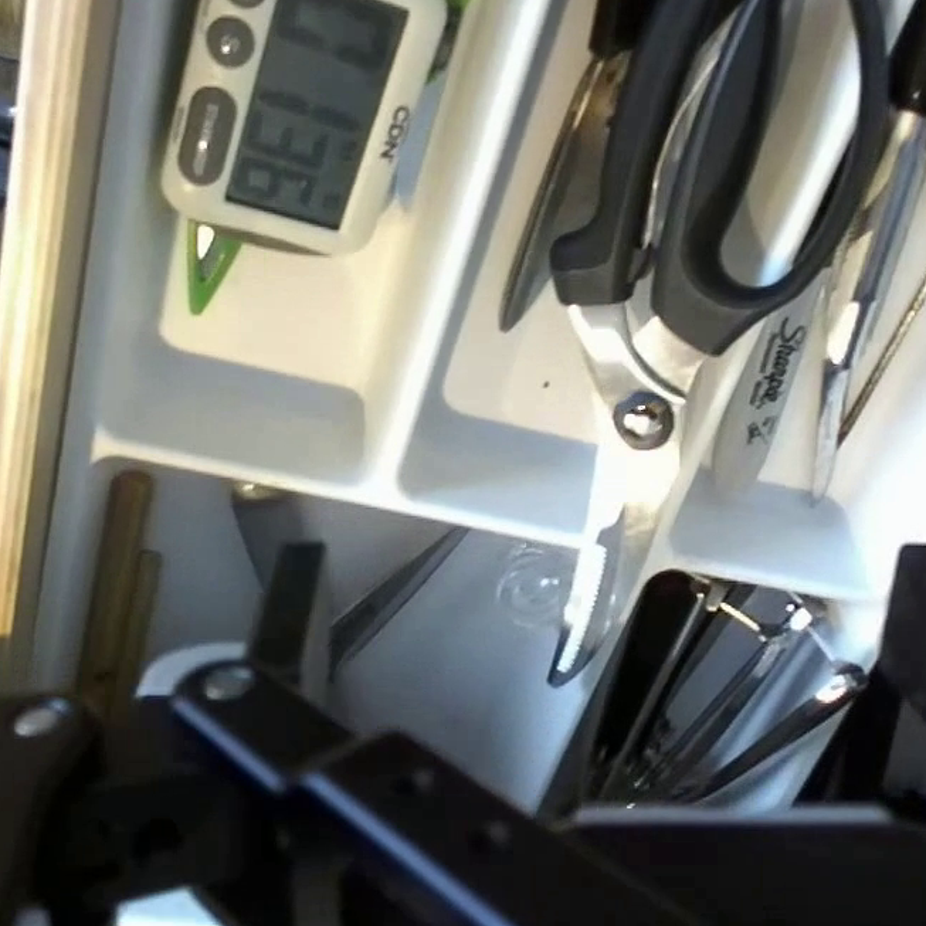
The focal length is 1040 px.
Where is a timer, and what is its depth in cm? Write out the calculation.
Pixel: (321, 26)
Opposite edges: (185, 68), (411, 120)
Size in pixels = √((411 − 185)² + (120 − 68)²) = 232 px
Actual size ≈ 6.2 cm
Distance from the camera = focal length × actual size ÷ size in pixels = 1040 × 6.2 ÷ 232 = 27.8 cm
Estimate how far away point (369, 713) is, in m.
0.411
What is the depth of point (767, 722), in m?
0.375
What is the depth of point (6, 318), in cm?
24.6
